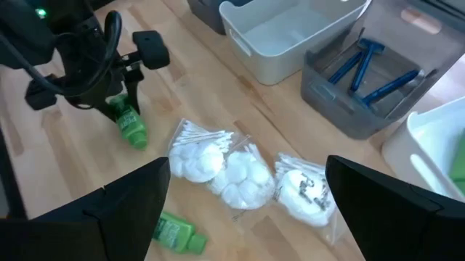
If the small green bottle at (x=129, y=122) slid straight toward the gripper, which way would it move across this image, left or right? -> right
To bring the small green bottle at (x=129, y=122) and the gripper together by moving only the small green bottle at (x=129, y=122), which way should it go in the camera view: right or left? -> right
